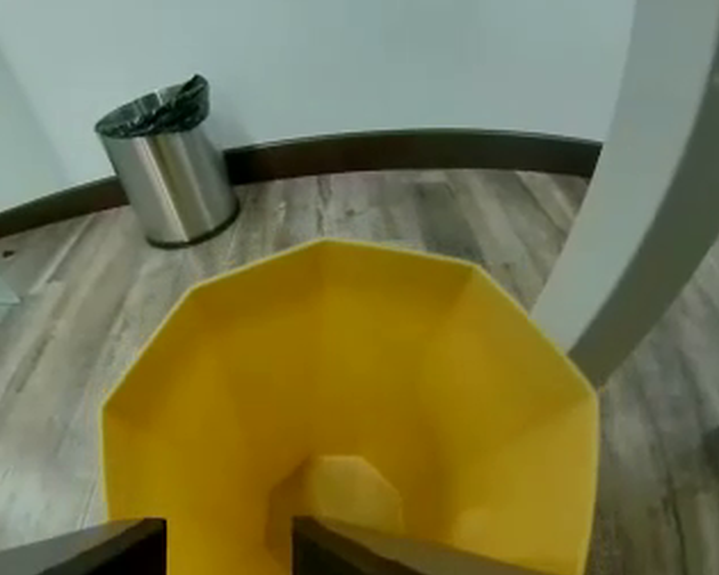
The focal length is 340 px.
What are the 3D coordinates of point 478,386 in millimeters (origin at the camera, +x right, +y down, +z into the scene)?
(76, 59, 217)

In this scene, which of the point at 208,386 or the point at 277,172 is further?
the point at 277,172

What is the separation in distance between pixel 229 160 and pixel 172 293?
413mm

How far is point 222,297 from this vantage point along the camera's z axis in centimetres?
19.8

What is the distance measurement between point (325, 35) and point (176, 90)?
33.4 cm

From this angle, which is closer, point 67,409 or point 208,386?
point 208,386

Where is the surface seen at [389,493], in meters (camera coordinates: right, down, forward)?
(0.040, 0.198, 0.311)

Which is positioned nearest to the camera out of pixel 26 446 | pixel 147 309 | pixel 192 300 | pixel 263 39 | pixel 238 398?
pixel 192 300

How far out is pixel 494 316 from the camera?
0.654 ft

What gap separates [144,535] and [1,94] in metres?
1.153

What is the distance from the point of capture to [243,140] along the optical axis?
80.4 centimetres

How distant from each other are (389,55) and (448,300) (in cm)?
71.4

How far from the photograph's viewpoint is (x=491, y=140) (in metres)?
0.869

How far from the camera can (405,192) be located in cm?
81.7

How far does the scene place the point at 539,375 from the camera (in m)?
0.178

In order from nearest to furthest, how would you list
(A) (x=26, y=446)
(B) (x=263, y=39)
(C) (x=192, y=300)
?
1. (C) (x=192, y=300)
2. (A) (x=26, y=446)
3. (B) (x=263, y=39)

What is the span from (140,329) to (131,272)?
18.5 centimetres

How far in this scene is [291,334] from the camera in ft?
0.795

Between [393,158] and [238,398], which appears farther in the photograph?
[393,158]

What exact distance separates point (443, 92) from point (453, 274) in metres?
0.739

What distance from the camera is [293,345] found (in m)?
0.248

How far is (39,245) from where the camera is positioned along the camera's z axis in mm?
730

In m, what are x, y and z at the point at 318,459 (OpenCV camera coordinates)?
(-0.034, 0.176, 0.329)
